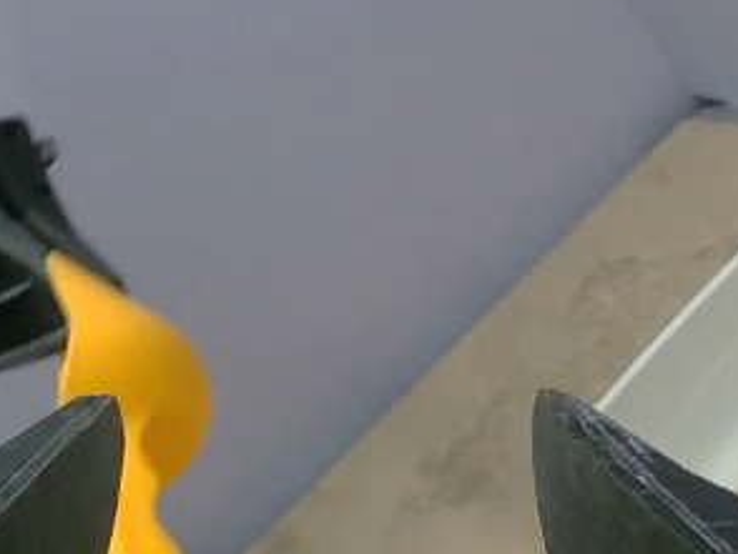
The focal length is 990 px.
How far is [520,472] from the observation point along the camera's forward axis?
0.728m

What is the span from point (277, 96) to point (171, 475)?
62.4 cm

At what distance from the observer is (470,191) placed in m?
0.940

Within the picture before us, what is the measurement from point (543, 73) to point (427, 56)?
120 millimetres

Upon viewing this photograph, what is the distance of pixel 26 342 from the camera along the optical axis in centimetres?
37.1

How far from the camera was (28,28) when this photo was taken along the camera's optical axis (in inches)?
30.42

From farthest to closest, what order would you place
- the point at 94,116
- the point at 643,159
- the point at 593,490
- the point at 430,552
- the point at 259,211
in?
the point at 643,159 → the point at 259,211 → the point at 94,116 → the point at 430,552 → the point at 593,490

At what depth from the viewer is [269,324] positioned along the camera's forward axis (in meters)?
0.896

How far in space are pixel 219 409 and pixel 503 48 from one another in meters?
0.423

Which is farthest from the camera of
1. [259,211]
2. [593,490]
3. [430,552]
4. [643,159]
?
[643,159]

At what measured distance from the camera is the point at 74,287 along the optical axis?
11.73 inches

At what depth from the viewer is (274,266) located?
2.908 ft

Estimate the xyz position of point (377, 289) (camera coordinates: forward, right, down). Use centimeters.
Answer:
(92.6, 0.8, 1.2)

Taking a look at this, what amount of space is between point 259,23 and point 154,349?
611mm

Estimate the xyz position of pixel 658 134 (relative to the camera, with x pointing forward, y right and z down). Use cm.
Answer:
(100.2, 29.0, -14.3)

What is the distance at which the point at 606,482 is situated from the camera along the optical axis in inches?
4.24

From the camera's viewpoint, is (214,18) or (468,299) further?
(468,299)

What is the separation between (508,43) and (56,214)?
62.7 centimetres

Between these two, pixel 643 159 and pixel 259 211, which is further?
pixel 643 159

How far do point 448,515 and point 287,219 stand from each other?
0.299 meters

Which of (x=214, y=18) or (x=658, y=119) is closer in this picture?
(x=214, y=18)

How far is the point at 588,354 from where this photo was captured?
78.2cm

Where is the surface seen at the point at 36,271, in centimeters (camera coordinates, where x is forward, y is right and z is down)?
(35.0, -11.9, -0.2)
